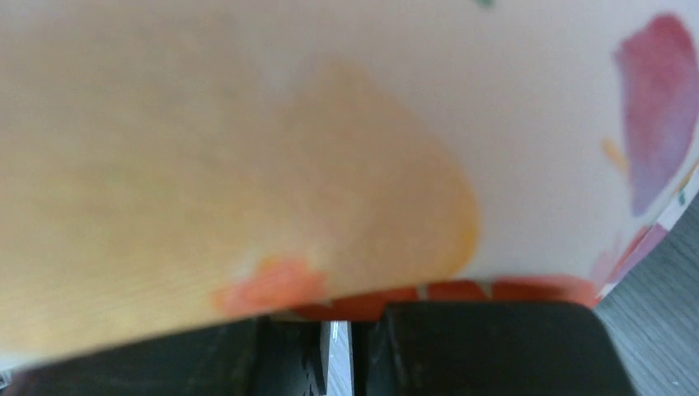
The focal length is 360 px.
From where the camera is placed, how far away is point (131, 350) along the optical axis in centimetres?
3.2

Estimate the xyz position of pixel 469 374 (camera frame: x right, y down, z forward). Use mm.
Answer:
(11, 15, 31)

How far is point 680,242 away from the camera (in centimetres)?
14.1

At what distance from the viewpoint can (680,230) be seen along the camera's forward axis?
14.1cm

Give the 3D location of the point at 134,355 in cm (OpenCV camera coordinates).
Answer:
(-1.9, 1.4, 3.2)

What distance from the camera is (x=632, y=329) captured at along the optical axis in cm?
15.7

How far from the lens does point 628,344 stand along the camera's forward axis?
6.26 inches

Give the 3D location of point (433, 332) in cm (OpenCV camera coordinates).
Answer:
(0.8, 1.2, 3.3)

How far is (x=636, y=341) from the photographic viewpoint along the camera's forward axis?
156 mm

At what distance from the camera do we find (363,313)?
0.085m

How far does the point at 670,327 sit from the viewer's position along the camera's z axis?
0.483ft

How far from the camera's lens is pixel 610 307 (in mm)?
162
